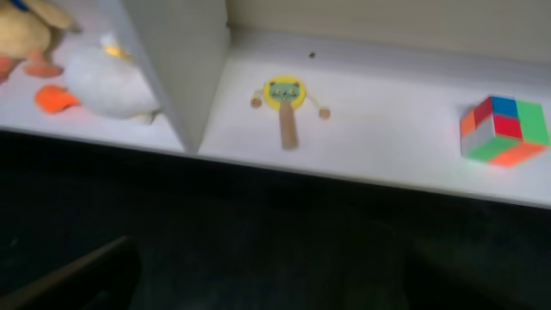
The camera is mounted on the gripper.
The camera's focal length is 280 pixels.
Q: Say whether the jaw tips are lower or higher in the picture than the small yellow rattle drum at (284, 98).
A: lower
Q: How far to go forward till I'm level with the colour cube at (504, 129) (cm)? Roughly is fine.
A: 19 centimeters
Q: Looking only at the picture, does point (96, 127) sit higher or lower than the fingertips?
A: higher
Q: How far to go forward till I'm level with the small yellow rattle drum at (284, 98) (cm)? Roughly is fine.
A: 26 centimeters
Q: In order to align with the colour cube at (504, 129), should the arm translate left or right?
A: right
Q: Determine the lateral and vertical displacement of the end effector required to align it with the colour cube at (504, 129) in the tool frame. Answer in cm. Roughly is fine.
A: right: 22 centimeters, down: 3 centimeters
